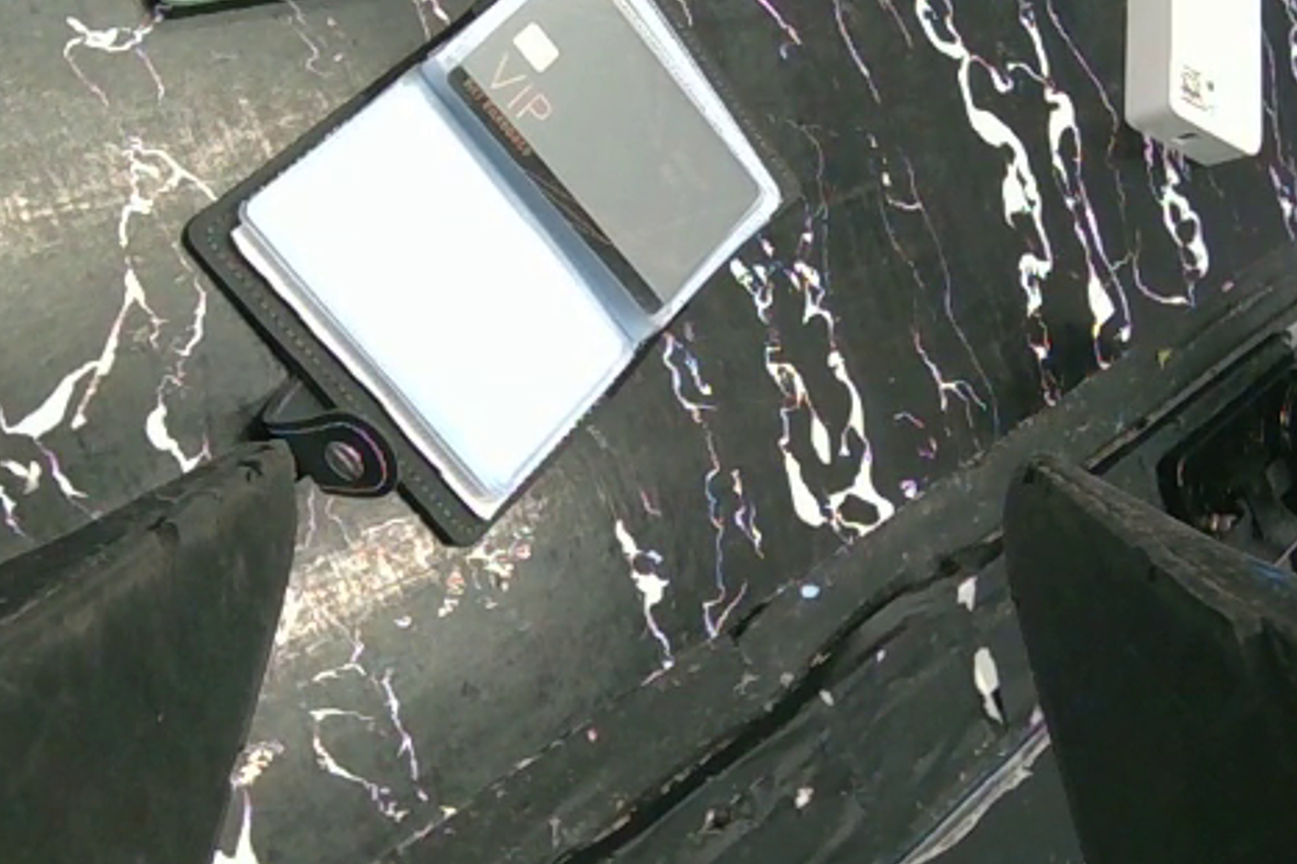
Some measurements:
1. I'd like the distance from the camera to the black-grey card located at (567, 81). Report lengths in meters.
0.32 meters
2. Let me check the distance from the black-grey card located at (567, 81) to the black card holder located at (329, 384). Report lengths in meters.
0.10 meters
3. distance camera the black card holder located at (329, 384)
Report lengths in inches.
11 inches
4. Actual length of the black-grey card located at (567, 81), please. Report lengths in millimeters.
86 millimeters
